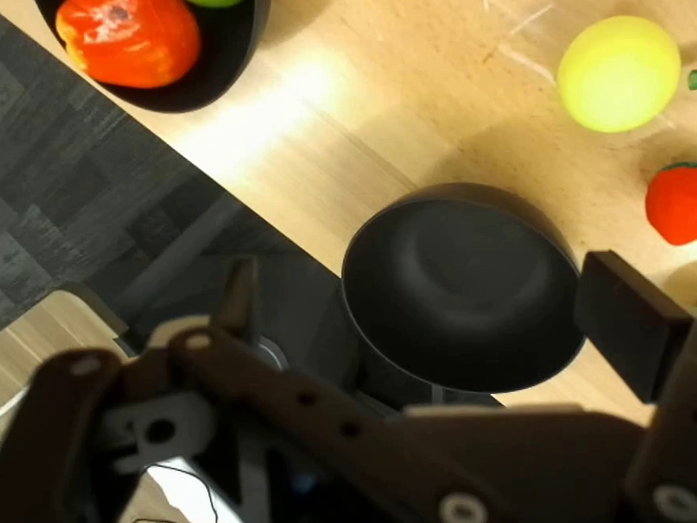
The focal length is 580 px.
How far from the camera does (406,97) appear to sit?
0.398 m

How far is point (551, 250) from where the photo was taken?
41.4 cm

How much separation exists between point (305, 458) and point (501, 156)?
34.5cm

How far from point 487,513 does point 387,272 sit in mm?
391

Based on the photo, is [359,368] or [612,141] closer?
[612,141]

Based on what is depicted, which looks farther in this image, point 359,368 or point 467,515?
point 359,368

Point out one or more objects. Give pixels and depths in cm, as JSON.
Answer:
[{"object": "bare bowl", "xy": [453, 344], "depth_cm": 47.1}]

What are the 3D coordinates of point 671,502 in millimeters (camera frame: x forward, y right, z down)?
(74, 40, 30)

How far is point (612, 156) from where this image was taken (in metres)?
0.369

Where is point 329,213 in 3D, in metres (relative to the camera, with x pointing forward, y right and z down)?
(0.477, -0.016, -0.040)

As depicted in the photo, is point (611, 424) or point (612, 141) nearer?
point (611, 424)

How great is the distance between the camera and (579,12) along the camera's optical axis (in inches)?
13.04

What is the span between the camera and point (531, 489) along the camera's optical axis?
83mm

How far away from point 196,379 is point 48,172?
1.942m

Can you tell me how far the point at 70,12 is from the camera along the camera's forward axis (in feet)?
1.070

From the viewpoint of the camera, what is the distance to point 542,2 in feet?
1.102

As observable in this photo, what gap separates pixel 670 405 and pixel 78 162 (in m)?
1.873

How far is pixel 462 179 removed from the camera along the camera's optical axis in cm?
41.5
